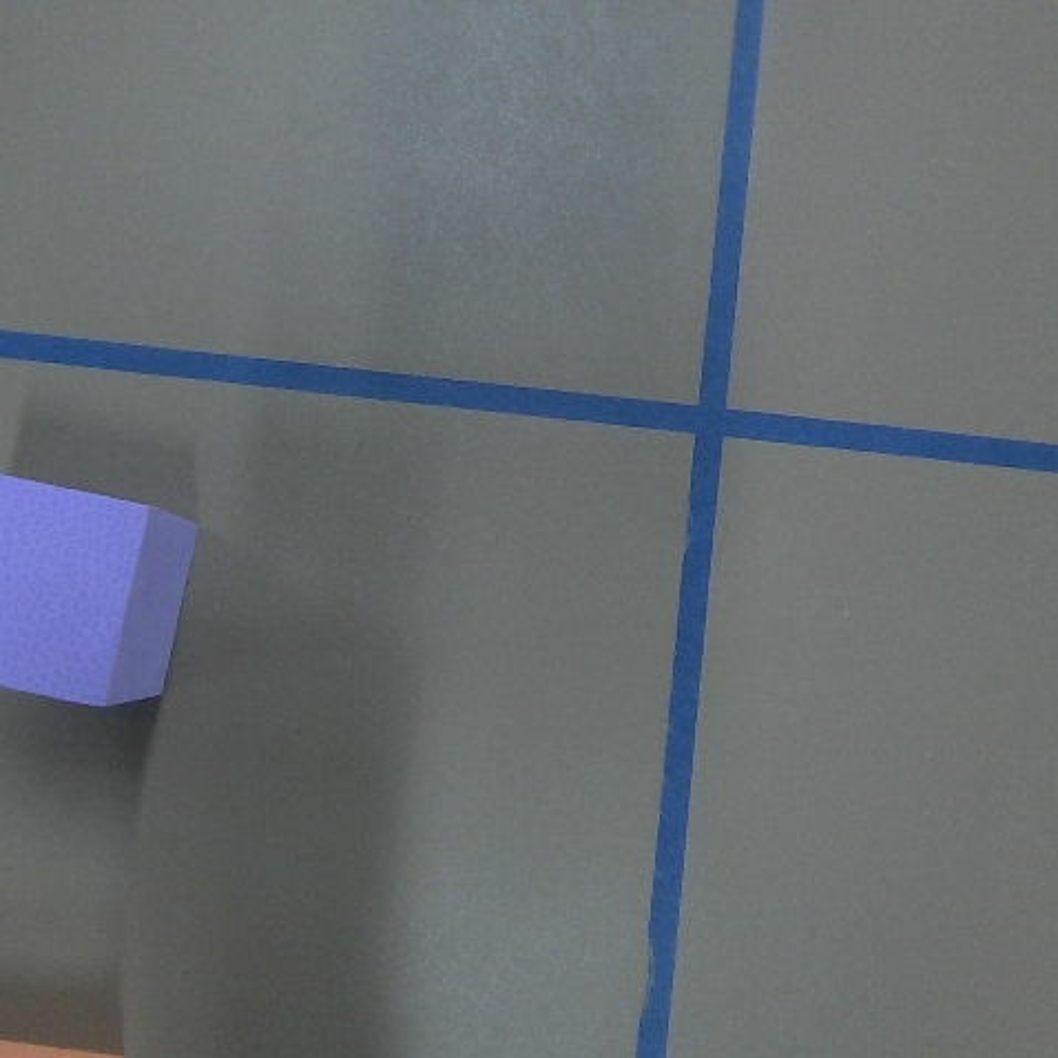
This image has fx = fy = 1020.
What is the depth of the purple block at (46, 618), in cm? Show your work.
True size ≈ 6.0 cm
Edges: (31, 690), (74, 489)
Size in pixels = √((74 - 31)² + (690 - 489)²) = 206 px
Distance = focal length · true size / size in pixels = 1020 · 6.0 / 206 = 29.7 cm
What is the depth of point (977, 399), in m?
0.363
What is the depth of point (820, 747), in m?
0.353
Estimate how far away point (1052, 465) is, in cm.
36.0
